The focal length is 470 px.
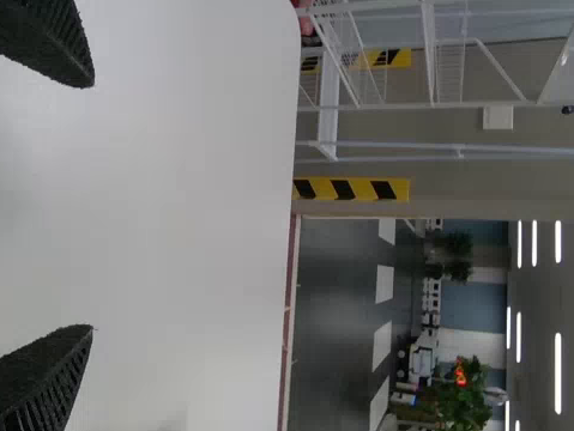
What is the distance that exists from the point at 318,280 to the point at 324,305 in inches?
13.30

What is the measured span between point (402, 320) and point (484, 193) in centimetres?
810.7

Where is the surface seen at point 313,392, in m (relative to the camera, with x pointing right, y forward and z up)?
(0.204, 3.715, -1.385)

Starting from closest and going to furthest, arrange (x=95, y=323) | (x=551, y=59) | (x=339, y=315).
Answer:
(x=95, y=323) → (x=551, y=59) → (x=339, y=315)

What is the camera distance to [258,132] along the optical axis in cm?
48.1

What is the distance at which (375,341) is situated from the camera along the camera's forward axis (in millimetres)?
6634

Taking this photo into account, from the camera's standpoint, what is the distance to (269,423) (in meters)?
0.530

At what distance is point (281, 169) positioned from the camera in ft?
1.798

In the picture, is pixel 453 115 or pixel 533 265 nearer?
pixel 453 115

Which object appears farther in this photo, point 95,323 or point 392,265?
point 392,265

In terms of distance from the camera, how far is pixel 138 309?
0.308 metres

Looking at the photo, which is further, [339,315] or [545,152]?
[339,315]

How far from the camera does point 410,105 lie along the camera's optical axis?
173.2cm

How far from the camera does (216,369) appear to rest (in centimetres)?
41.1

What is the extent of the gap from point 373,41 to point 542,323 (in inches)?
308.13

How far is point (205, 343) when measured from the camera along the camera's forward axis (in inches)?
15.40

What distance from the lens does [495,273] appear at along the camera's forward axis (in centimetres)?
1150.3

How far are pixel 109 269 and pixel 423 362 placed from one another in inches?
383.50

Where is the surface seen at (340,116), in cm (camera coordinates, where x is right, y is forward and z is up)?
(26.1, 228.8, 48.2)

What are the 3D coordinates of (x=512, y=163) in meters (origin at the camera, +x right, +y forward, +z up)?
(0.950, 1.986, 0.221)

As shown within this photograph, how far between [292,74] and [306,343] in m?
3.135

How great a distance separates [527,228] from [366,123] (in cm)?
866.3

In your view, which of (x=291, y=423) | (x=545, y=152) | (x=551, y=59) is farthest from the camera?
(x=291, y=423)
